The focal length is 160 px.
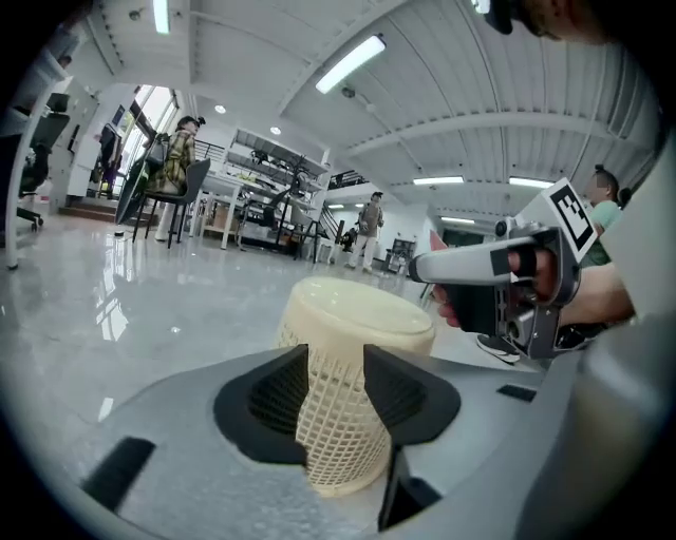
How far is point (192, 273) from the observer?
0.70 meters

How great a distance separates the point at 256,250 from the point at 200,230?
1072 millimetres

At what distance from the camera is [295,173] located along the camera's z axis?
7.945 feet

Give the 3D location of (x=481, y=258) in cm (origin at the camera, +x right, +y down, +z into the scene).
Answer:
(9.9, -0.5, 8.8)

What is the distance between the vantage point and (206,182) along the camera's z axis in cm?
133.4

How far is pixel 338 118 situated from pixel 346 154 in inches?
41.25

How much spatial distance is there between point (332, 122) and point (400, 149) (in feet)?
5.23

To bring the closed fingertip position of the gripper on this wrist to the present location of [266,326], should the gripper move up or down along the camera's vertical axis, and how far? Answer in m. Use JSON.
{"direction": "down", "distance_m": 0.152}

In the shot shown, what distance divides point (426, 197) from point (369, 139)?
295.9 centimetres

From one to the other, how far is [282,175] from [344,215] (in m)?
4.16

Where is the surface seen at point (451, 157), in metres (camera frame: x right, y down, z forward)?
(2.421, -2.321, 2.552)

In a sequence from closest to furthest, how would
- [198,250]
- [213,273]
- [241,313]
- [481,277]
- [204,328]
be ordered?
[481,277] < [204,328] < [241,313] < [213,273] < [198,250]

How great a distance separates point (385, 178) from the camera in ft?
14.74

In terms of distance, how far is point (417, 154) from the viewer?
290.8 cm

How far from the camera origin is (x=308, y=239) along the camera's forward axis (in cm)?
279.8

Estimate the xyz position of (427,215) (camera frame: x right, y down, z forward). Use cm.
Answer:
(304.3, -173.5, 484.1)

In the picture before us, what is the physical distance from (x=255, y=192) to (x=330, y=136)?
2.25 meters

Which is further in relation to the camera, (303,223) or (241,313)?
(303,223)

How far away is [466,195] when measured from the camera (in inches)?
144.52

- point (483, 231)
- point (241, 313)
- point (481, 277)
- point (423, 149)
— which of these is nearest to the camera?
point (481, 277)

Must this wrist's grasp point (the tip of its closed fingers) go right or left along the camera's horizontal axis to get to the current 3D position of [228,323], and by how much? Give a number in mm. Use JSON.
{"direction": "left", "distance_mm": 359}

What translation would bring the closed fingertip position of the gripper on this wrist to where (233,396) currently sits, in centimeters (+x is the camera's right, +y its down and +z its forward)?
(-4.9, -0.2, -6.4)

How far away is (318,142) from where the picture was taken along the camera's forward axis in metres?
3.12

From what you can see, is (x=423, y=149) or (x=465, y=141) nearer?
(x=465, y=141)

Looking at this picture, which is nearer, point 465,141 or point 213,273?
point 213,273

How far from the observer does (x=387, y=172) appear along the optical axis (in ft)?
13.51

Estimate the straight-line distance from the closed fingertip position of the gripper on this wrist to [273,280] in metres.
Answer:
1.03
